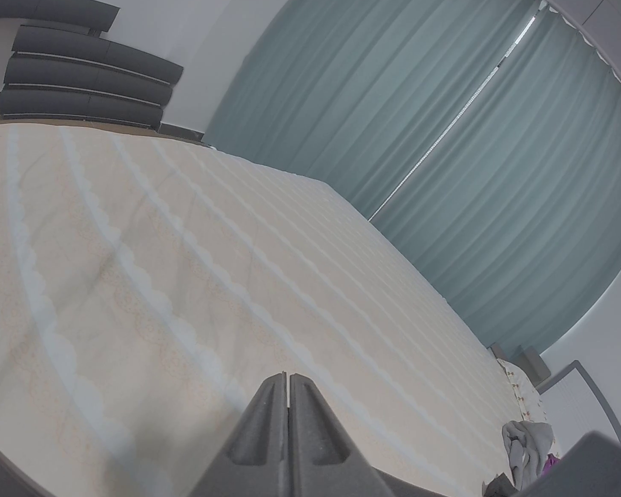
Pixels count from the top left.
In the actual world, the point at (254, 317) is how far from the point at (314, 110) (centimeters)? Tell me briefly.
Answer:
Around 166.6 cm.
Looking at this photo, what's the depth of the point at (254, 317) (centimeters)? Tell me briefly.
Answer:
Approximately 19.7 cm.
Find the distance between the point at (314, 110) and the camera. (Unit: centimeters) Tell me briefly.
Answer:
The camera is 147.4 cm from the point at (314, 110).
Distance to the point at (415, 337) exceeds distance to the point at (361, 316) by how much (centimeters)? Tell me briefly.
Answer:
Around 8.3 cm deeper.
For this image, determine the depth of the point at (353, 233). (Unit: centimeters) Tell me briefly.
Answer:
The camera is 70.6 cm from the point at (353, 233).
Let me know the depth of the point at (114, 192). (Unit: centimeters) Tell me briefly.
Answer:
Approximately 18.7 cm.
